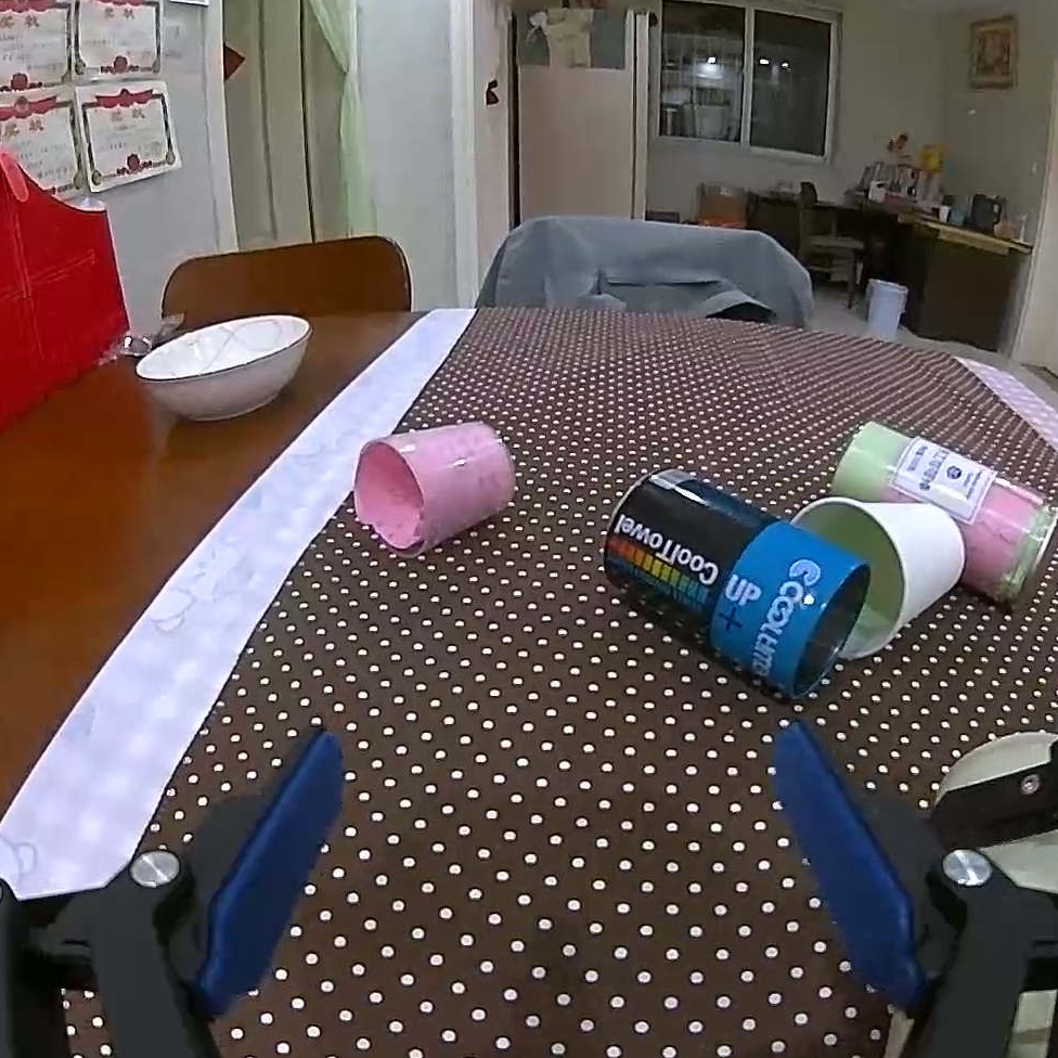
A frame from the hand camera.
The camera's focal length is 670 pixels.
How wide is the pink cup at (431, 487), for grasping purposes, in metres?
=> about 0.061 m
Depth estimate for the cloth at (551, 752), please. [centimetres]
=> about 25.3 cm
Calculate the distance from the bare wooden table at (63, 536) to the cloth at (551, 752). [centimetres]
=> about 37.7 cm
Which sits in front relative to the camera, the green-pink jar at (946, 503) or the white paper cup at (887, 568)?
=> the white paper cup
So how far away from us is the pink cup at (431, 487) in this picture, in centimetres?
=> about 33.2 cm
